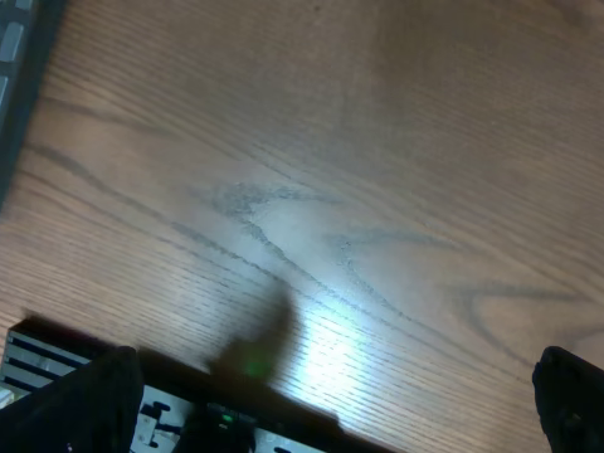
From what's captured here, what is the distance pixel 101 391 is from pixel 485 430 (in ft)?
1.239

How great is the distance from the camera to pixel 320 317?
354 mm

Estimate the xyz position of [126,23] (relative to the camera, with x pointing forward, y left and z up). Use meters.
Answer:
(0.320, 0.133, 0.155)

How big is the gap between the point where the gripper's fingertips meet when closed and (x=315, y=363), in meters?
0.284

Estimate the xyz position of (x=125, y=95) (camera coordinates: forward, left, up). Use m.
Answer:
(0.333, 0.139, 0.104)

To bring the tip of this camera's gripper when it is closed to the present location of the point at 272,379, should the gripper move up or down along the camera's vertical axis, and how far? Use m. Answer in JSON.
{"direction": "down", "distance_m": 0.105}

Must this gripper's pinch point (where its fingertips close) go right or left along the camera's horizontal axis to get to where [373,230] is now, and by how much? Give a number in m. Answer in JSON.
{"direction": "right", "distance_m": 0.052}

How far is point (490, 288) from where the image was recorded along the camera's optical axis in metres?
0.330

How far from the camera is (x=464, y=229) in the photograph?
322 millimetres

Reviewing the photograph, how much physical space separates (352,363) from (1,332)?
32.5 cm

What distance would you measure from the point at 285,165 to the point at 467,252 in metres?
0.164

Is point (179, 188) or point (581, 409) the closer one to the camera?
point (581, 409)

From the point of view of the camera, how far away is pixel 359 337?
0.354m

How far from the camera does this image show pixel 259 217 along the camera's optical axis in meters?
0.341

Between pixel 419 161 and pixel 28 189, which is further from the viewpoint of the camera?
pixel 28 189

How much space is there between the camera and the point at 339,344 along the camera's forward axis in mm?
358

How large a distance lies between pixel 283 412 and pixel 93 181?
0.861ft

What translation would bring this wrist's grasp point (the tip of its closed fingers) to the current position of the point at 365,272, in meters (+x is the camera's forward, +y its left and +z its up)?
(0.245, -0.047, -0.005)

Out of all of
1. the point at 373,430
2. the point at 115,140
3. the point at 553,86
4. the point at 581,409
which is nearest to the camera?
the point at 581,409

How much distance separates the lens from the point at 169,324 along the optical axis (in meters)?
0.374

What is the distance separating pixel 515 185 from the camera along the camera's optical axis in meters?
0.309

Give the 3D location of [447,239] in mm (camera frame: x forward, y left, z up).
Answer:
(326, -119, -11)

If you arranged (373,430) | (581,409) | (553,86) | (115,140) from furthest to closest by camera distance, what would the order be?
1. (373,430)
2. (115,140)
3. (553,86)
4. (581,409)

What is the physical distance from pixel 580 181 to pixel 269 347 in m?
0.292

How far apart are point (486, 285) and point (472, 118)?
0.136 m

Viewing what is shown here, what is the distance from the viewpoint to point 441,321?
1.122ft

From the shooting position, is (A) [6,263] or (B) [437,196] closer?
(B) [437,196]
